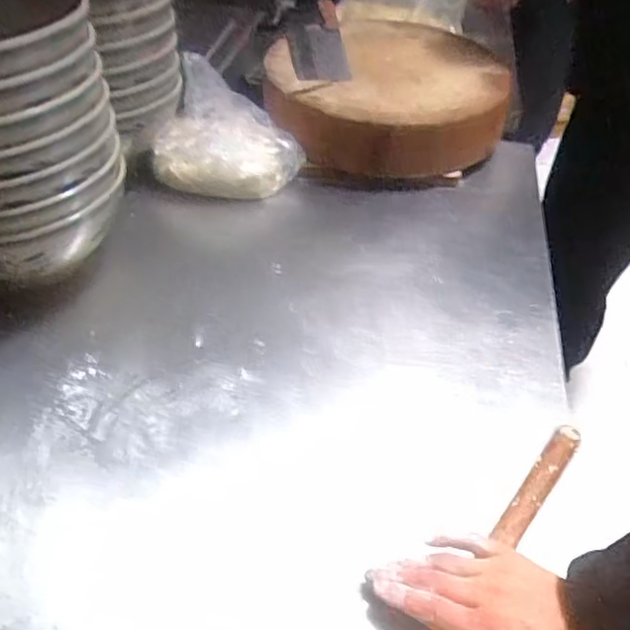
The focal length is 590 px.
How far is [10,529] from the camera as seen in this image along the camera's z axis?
507mm

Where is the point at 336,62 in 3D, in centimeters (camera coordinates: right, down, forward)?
(3.8, -44.5, 103.7)

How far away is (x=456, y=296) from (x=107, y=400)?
435 mm

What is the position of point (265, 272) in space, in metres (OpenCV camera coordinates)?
(-0.064, -0.055, 0.764)

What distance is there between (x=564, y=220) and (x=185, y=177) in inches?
30.50

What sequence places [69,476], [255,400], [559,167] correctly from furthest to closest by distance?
[559,167], [255,400], [69,476]

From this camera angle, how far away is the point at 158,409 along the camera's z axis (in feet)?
1.993

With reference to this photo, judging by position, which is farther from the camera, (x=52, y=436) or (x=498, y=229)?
(x=498, y=229)

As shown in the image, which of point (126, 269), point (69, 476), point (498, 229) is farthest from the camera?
point (498, 229)

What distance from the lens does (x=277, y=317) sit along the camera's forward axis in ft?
2.301

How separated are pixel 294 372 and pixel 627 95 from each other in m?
0.783

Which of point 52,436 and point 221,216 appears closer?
point 52,436

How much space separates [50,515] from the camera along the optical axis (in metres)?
0.518

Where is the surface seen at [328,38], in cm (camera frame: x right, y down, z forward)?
(2.4, -49.1, 104.1)

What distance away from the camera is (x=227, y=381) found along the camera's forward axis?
2.094 feet

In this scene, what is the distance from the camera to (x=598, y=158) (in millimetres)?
1107

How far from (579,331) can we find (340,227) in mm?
741

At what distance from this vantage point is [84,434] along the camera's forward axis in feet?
1.918

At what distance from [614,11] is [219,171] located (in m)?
0.605

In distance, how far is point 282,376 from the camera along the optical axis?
647 mm

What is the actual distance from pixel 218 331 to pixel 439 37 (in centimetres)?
74.3

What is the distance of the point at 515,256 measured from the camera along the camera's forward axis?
0.811 m

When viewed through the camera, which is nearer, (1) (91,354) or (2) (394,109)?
(1) (91,354)
